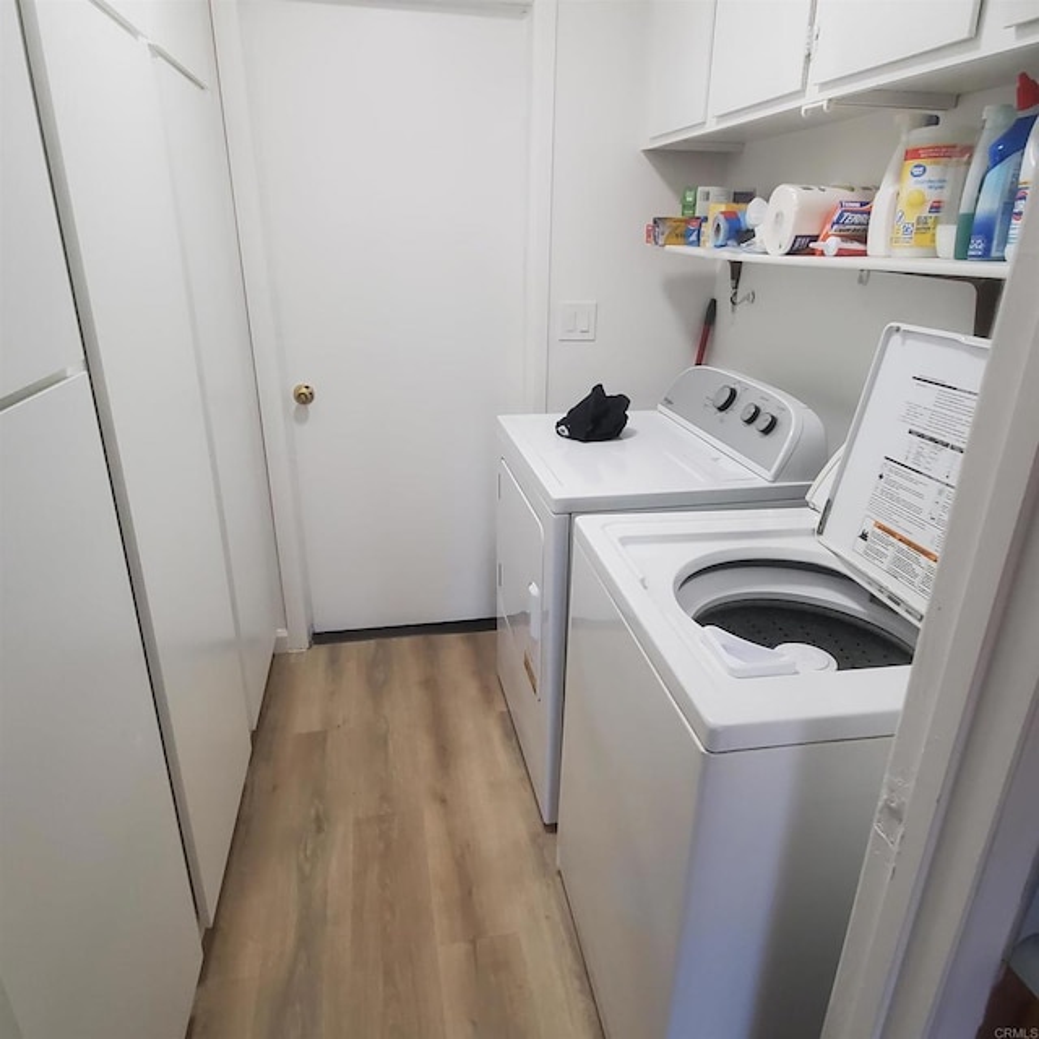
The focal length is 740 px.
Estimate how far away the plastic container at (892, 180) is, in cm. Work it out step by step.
Edge pixels: (920, 112), (866, 253)
True size ~ 26.8 cm
Size in pixels = sqrt((920 - 866)**2 + (253 - 112)**2) = 151 px
Distance = focal length * true size / size in pixels = 740 * 26.8 / 151 = 131.3 cm
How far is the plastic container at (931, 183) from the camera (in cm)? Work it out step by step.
Edge pixels: (943, 126), (915, 257)
True size ~ 21.9 cm
Size in pixels = sqrt((943 - 915)**2 + (257 - 126)**2) = 134 px
Distance = focal length * true size / size in pixels = 740 * 21.9 / 134 = 120.9 cm
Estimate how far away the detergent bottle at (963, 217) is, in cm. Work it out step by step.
Edge pixels: (998, 104), (944, 259)
True size ~ 24.6 cm
Size in pixels = sqrt((998 - 944)**2 + (259 - 104)**2) = 164 px
Distance = focal length * true size / size in pixels = 740 * 24.6 / 164 = 111.0 cm
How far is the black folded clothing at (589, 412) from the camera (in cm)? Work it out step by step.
Edge pixels: (556, 423), (627, 422)
True size ~ 19.8 cm
Size in pixels = sqrt((627 - 556)**2 + (423 - 422)**2) = 71 px
Distance = focal length * true size / size in pixels = 740 * 19.8 / 71 = 206.4 cm
